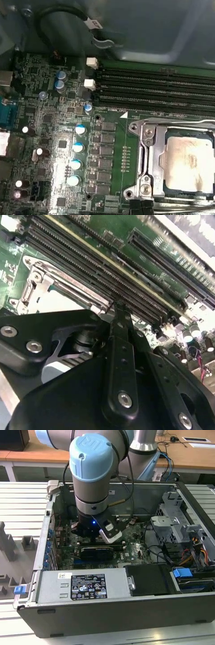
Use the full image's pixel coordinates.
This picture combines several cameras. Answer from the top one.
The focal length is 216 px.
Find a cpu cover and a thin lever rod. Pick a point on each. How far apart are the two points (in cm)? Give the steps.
Cpu cover: at (152, 157), depth ≈ 17.7 cm
Thin lever rod: at (188, 123), depth ≈ 18.6 cm
Gap in the image plane ≈ 4.3 cm
Depth gap = 18.6 - 17.7 = 0.9 cm
Distance = √(gap in the image plane² + depth gap²) = √(4.3² + 0.9²) = 4.4 cm
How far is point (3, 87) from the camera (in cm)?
16.6
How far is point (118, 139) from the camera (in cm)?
18.4
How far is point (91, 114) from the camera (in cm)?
18.8
